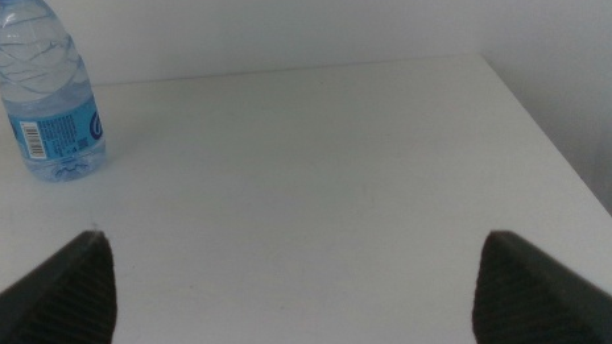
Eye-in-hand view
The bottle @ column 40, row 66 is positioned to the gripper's left.
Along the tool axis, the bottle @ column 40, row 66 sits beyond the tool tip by 32.4 centimeters.
